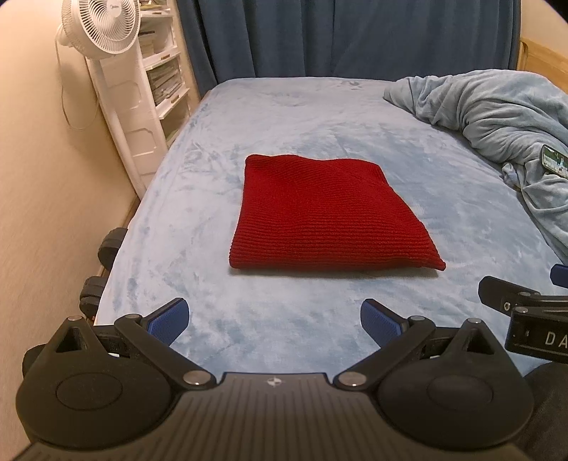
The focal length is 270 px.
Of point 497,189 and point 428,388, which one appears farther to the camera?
point 497,189

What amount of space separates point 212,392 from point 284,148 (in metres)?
0.698

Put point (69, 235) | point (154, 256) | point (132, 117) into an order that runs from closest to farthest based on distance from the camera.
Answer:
point (154, 256) < point (69, 235) < point (132, 117)

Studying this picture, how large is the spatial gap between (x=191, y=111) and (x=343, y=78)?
35.24 inches

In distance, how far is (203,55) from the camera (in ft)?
3.733

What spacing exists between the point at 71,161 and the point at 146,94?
15.81 inches

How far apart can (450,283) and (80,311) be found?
1108 mm

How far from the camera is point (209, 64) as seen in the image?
118.8cm

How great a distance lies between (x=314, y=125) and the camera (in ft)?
2.608

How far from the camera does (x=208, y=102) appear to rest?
1036 millimetres

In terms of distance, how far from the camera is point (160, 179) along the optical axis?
24.52 inches

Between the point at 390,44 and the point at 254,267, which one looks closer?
the point at 254,267

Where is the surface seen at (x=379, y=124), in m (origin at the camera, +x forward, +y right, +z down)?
(0.805, 0.355, -0.385)

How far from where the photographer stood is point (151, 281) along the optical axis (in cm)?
40.4

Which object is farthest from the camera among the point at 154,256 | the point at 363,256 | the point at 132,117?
the point at 132,117

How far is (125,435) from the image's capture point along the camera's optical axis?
34mm

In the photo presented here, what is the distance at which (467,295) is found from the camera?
1.141 feet

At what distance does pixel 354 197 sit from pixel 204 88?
1285 millimetres

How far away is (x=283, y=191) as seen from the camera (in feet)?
1.467

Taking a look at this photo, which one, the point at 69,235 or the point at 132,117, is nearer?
the point at 69,235

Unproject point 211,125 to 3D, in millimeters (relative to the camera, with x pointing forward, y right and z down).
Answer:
(845, -230, -386)

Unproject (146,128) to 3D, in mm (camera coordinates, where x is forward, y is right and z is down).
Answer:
(969, -565, -463)

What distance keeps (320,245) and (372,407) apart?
0.327m
